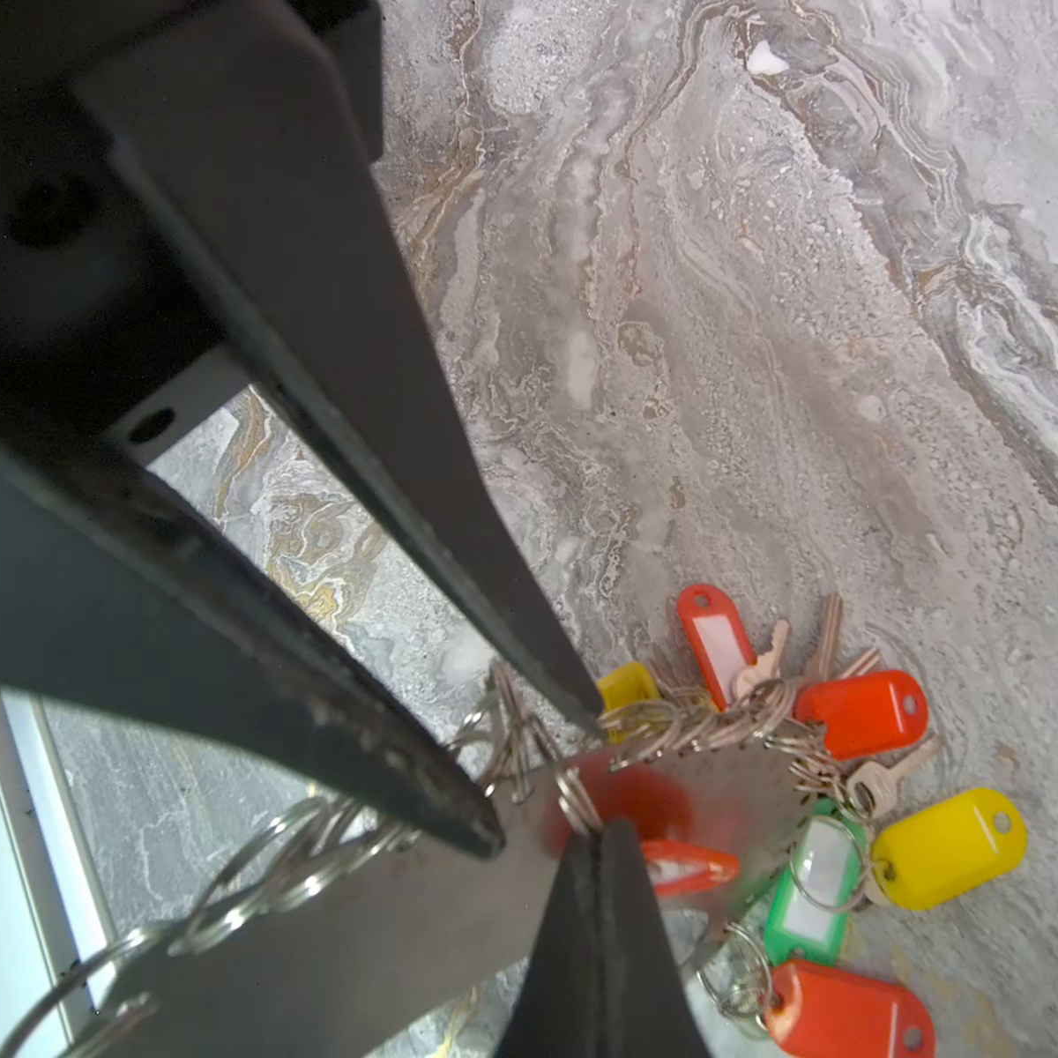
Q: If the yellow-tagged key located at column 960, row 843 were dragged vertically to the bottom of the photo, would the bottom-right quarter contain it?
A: yes
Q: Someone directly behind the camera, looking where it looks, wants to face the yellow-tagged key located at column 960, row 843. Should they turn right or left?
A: right
